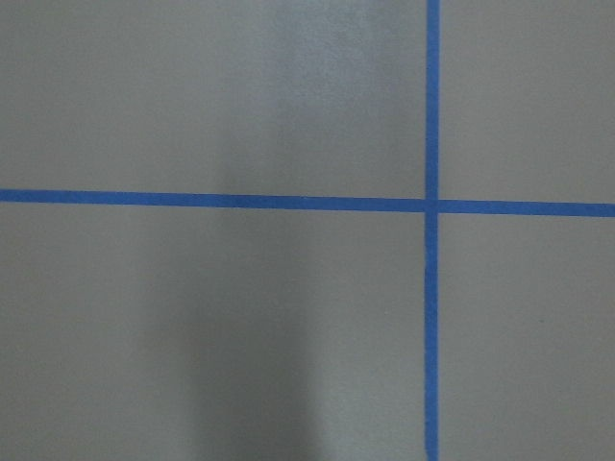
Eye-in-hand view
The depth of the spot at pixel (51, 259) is 35.1 centimetres.
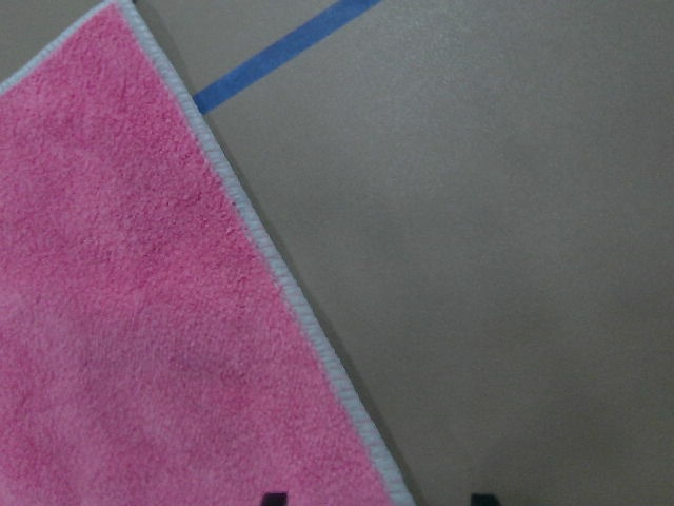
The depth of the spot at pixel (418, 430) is 16.0 centimetres.
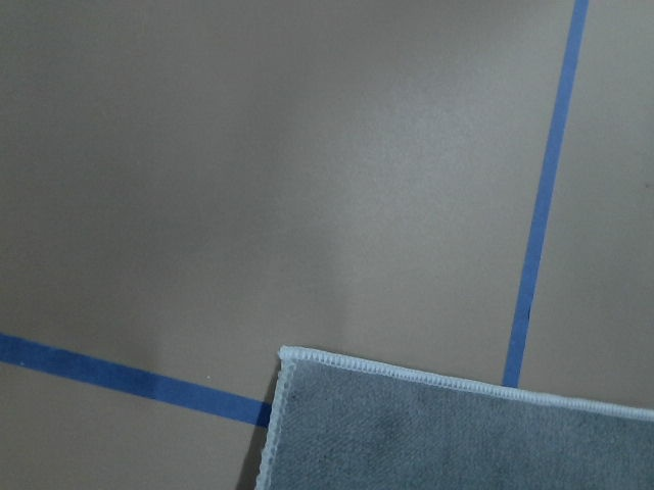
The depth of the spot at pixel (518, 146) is 26.8 centimetres.
